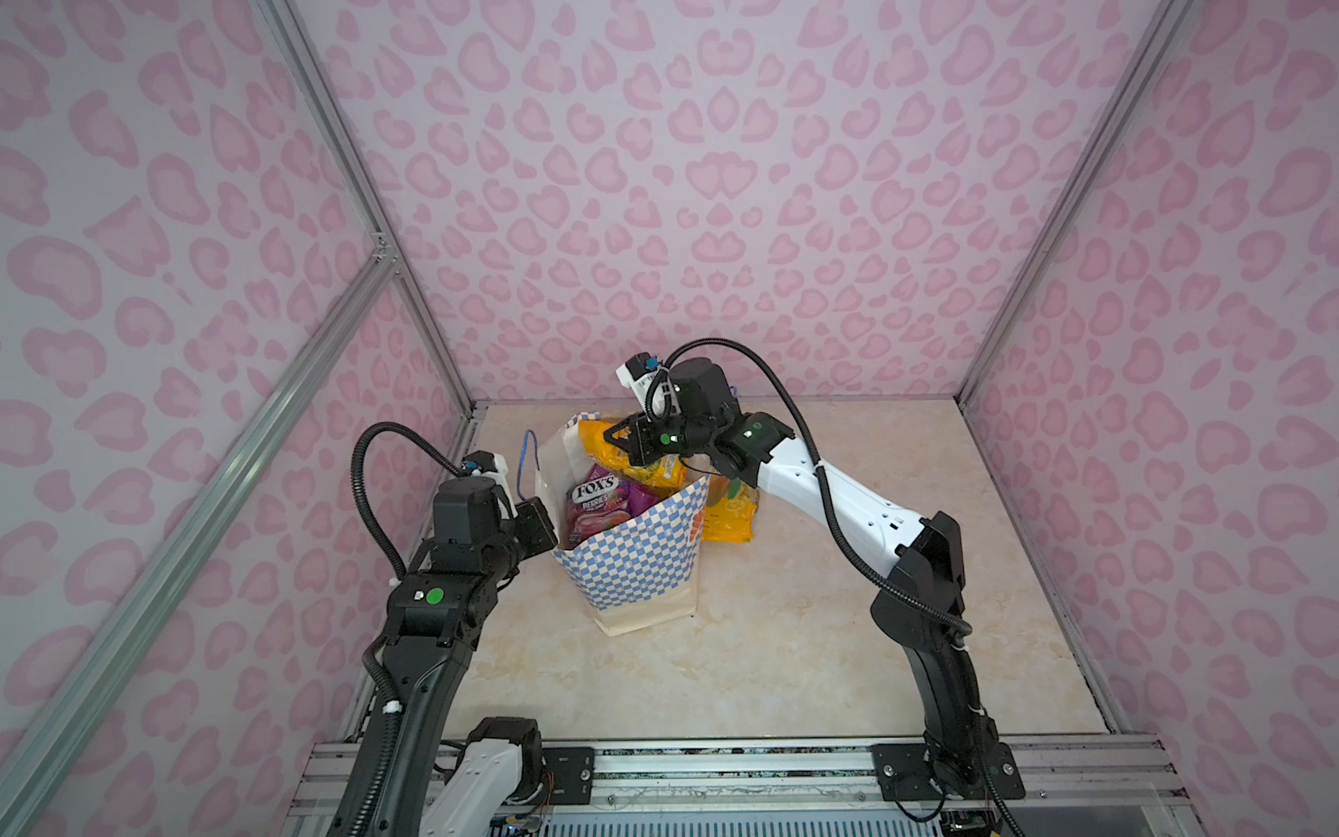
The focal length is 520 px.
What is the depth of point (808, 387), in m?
1.25
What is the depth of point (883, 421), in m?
1.21
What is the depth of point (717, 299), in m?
1.06
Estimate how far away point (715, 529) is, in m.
0.97
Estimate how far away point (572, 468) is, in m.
0.94
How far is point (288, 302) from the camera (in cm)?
73.3
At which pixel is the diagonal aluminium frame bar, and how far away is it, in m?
(168, 568), 0.530 m
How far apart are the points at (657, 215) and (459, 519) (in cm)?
66.6
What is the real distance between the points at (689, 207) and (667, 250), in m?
0.09
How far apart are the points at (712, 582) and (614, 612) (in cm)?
21.0
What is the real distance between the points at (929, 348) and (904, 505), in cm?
36.8
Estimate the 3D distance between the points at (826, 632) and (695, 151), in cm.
83.1
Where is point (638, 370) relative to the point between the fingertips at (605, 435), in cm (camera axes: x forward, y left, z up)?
-7.8, -5.7, 8.6
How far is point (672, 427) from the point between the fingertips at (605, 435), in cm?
13.7
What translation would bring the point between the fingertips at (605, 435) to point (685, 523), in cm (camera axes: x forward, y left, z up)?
-2.1, -12.0, -12.9
